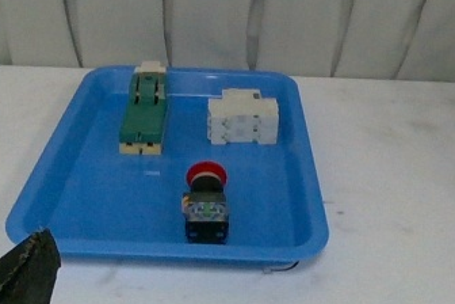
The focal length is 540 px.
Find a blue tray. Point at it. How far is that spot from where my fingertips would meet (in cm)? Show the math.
Where the fingertips would meet: pixel (265, 237), depth ≈ 10.2 cm
Blue tray: pixel (107, 204), depth ≈ 50.3 cm
Forward = object depth - fingertip depth = 50.3 - 10.2 = 40.1 cm
Right of the fingertips ≈ -11.1 cm
Down from the fingertips ≈ 5.4 cm
Distance = sqrt(forward^2 + right^2 + down^2) = sqrt(40.1^2 + (-11.1)^2 + 5.4^2) = 42.0 cm
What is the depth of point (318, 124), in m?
0.641
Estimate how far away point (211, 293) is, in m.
0.419
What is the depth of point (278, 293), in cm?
41.9
